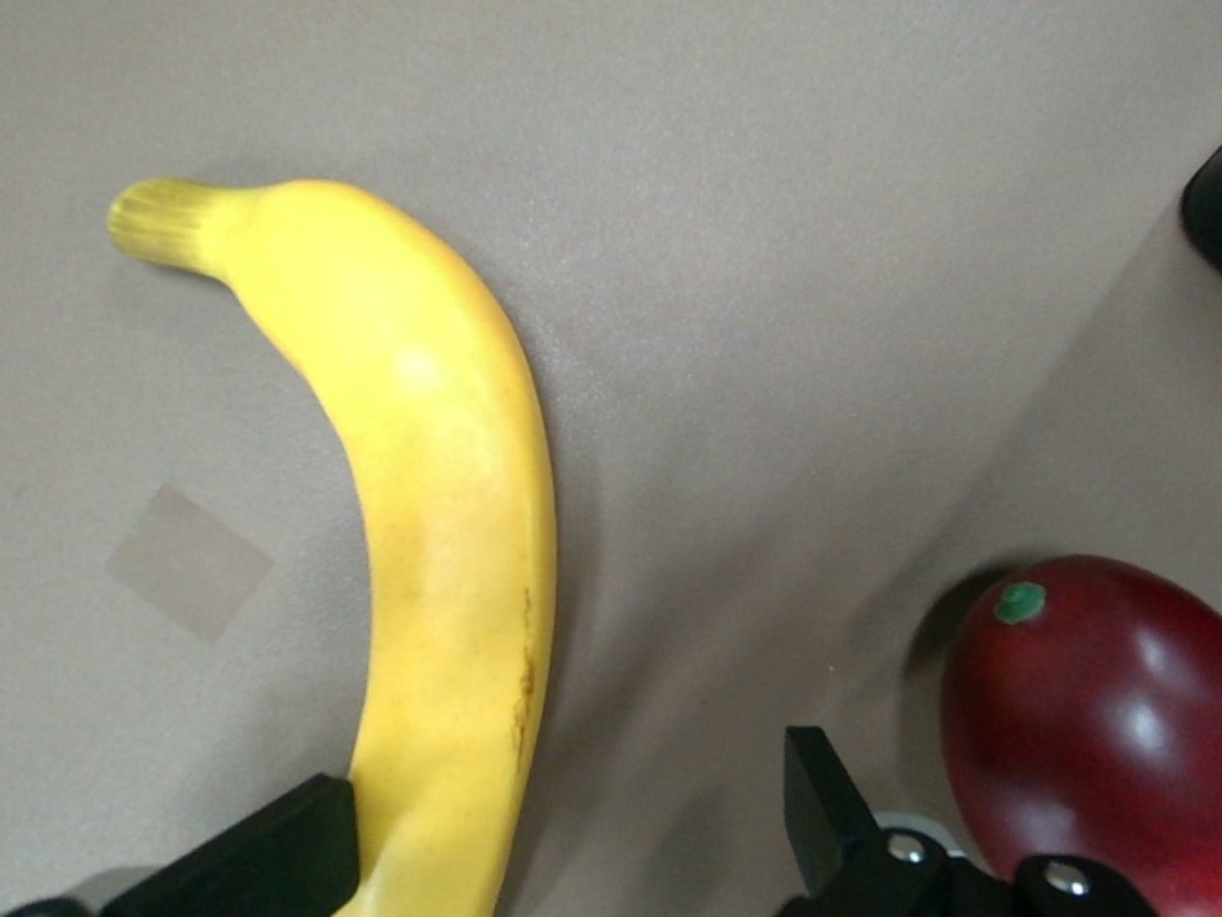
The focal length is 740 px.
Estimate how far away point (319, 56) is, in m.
0.158
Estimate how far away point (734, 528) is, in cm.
16.4
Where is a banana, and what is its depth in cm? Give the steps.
Pixel: (405, 348)
Endpoints: (280, 184), (507, 859)
Span in pixels = sqrt((507 - 280)^2 + (859 - 184)^2) = 712 px
True span ≈ 13.0 cm
Depth = focal length * true span / span in pixels = 740 * 13.0 / 712 = 13.5 cm
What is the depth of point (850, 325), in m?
0.165
